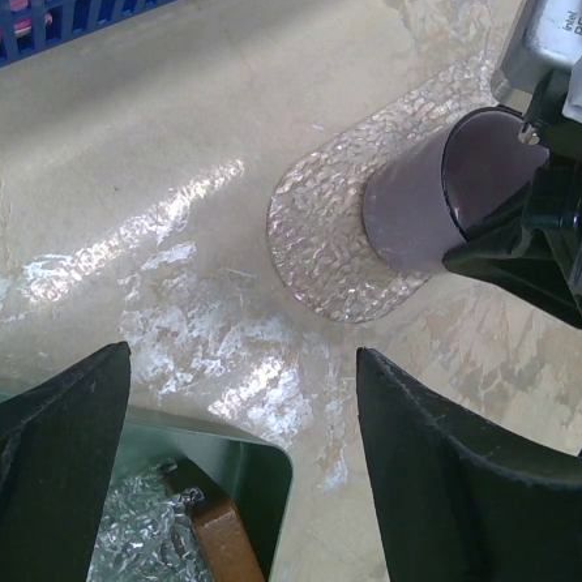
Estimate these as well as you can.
<question>Is the gripper's aim off the mug @ (418, 210) by no more than 5 cm? Yes or no?</question>
<answer>no</answer>
<question>What's the forward offset of the mug @ (418, 210) from the fingertips along the tool axis, in cm?</question>
<answer>about 13.4 cm</answer>
<question>Which side would I find the brown wooden handle @ (215, 535) on relative to my fingers, left or right?</question>
<answer>left</answer>
<question>Left/right offset of the tray @ (124, 544) with respect to the end effector, in cm?</question>
<answer>left 6.8 cm</answer>
